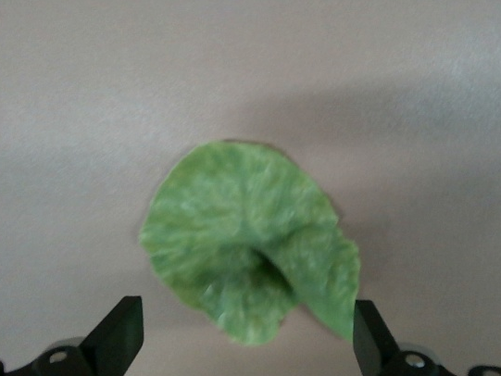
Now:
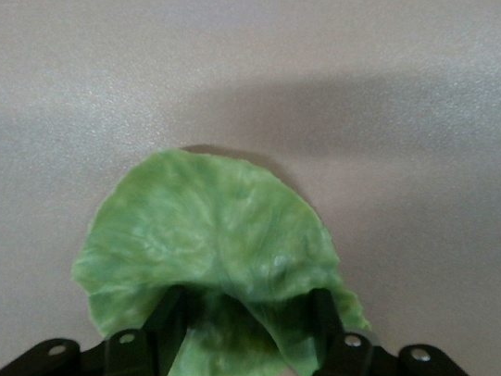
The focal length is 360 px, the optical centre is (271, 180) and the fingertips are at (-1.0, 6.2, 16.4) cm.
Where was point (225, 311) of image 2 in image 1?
[248, 259]
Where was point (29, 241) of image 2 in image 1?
[103, 218]
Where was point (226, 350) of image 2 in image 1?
[253, 289]
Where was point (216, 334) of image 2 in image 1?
[245, 277]
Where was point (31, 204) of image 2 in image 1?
[103, 192]
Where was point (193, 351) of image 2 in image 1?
[228, 290]
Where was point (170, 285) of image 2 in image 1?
[209, 246]
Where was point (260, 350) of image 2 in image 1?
[279, 289]
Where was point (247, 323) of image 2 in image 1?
[265, 267]
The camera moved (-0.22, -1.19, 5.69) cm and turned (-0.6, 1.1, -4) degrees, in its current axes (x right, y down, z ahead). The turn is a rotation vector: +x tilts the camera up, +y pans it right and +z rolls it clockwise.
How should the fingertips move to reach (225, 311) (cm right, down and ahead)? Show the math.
In image 1: (248, 259)
Lens distortion: small
Without the rotation = (248, 259) rotated by (0.6, -1.1, 4) degrees = (236, 253)
Disparity in y = 253 - 311 = -58 px
Pixels from centre = 253 - 180 = 73 px
Depth = (focal length * move down - pixels from centre * move ahead) / disparity = (360 * (-1.19) - 73 * 5.69) / (-58) = (-428.4 - 415.37) / (-58) = -843.77 / (-58) = 14.5 cm
Right of the camera = (x - centre x) * depth / focal length = (225 - 271) * 14.5 / 360 = -1.9 cm
Down from the camera = (y - centre y) * depth / focal length = (311 - 180) * 14.5 / 360 = 5.3 cm
Offset = (right, down, depth) - fingertips = (-1.9, 5.3, 14.5) - (-1.0, 6.2, 16.4) = (-0.9, -0.9, -1.9) cm
Is that point where the fingertips would close? maybe
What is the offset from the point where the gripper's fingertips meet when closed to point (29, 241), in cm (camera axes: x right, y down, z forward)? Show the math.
In image 1: (103, 218)
Lens distortion: small
Without the rotation = (103, 218) rotated by (0.6, -1.1, 4) degrees = (93, 202)
Disparity in x = 93 - 29 = 64 px
Pixels from centre = 93 - 271 = -178 px
Depth = (focal length * move right - pixels from centre * move ahead) / disparity = (360 * (-0.22) - (-178) * 5.69) / 64 = (-79.2 - (-1012.82)) / 64 = 933.62 / 64 = 14.6 cm
Right of the camera ≈ -10.0 cm
Down from the camera ≈ 2.5 cm
Offset = (right, down, depth) - fingertips = (-10.0, 2.5, 14.6) - (-1.0, 6.2, 16.4) = (-9.0, -3.7, -1.8) cm
Is that point where the fingertips would close? no
